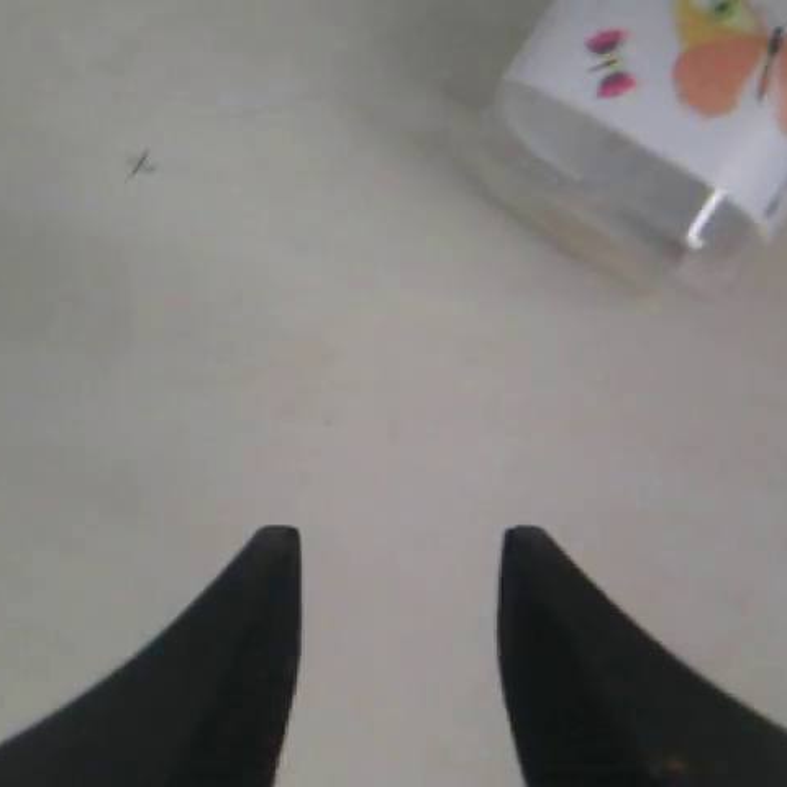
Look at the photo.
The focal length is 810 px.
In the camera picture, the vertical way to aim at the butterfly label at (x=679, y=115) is up.
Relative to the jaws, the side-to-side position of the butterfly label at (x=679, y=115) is 4.8 centimetres right.
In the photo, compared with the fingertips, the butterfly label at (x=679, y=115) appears higher.
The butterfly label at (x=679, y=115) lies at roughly 14.3 centimetres from the camera.
